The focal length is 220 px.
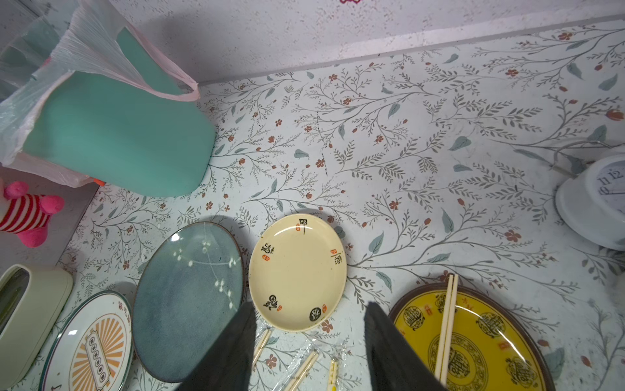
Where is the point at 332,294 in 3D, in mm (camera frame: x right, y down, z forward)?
(31, 130, 296)

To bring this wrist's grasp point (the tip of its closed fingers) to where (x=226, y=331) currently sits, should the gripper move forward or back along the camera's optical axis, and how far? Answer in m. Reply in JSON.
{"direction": "back", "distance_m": 0.019}

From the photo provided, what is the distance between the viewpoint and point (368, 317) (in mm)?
90

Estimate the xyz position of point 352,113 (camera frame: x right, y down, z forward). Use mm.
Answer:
(81, -140, 419)

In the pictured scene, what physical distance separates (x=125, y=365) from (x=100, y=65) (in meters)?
0.418

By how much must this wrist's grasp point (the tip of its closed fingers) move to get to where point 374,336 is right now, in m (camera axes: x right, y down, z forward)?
(0.024, 0.000, -0.013)

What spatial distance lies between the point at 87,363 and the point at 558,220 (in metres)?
0.736

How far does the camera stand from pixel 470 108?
1.150 feet

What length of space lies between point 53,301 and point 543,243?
825 mm

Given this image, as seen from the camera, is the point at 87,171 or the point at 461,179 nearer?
the point at 461,179

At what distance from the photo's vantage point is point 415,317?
0.861 ft

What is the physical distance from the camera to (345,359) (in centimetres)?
27.3

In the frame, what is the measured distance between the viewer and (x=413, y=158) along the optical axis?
0.347 meters

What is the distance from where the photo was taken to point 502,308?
232 mm

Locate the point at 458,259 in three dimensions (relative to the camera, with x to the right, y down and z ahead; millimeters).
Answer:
(188, 80, 277)

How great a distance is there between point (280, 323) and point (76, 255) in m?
0.548

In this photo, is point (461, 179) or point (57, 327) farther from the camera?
point (57, 327)

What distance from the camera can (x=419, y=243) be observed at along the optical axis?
297 mm

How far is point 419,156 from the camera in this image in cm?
34.5

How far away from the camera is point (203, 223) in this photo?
15.46 inches

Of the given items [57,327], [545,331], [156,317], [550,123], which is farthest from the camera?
[57,327]

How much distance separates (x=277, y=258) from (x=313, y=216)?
0.087 m

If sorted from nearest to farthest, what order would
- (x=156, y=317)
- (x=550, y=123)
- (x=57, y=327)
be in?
(x=550, y=123), (x=156, y=317), (x=57, y=327)

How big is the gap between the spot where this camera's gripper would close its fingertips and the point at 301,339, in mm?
243

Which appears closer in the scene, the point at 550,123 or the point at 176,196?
the point at 550,123

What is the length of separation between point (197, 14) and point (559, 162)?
700 millimetres

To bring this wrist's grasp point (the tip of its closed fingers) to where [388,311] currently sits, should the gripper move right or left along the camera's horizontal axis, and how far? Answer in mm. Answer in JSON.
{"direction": "right", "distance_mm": 99}
